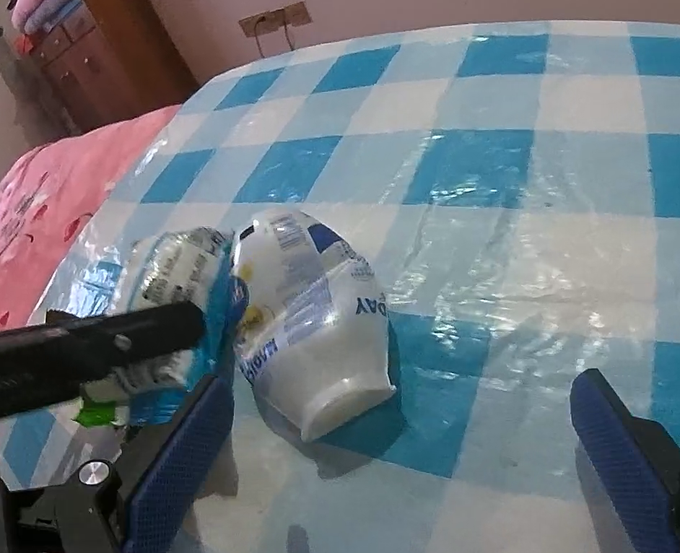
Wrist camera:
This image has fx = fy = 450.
Query: What's the camera's distance to the point at [531, 338]?
A. 0.07 meters B. 0.14 meters
Result: B
Query: The point at [185, 226] — depth?
A. 0.09 meters B. 0.15 meters C. 0.49 meters D. 0.27 meters
Result: D
Query: So how far away from us is the point at [128, 471] in this picture?
A. 0.08 meters B. 0.04 meters C. 0.03 meters D. 0.14 meters
Result: A
Query: how much further is the point at [551, 54] than the point at [349, 341] from the cam
A. 0.09 meters B. 0.06 meters
Result: A
Query: What distance separates the point at [122, 3] from the camera?
A. 1.52 meters B. 0.86 meters
Result: A
Query: How far off is the point at [531, 338] from the point at [128, 471]?
A. 0.03 meters B. 0.28 meters C. 0.06 meters D. 0.13 meters
Result: D
Query: I need to know: is the point at [626, 543] over 0.05 meters from the camera?
A. No B. Yes
Result: B
